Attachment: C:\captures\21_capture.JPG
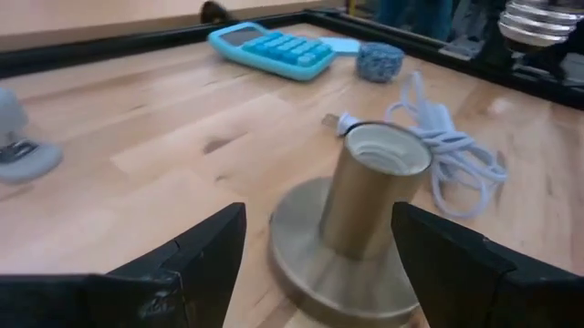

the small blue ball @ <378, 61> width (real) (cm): 5.9
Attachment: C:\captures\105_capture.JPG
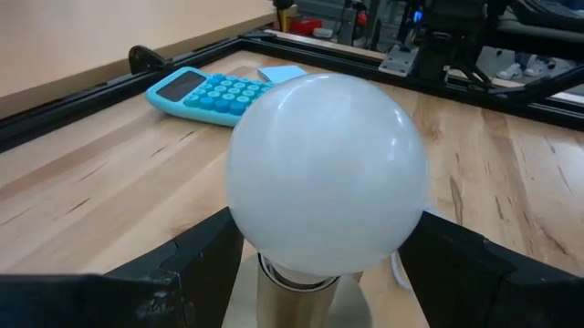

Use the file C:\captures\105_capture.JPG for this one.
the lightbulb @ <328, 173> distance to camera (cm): 7.1
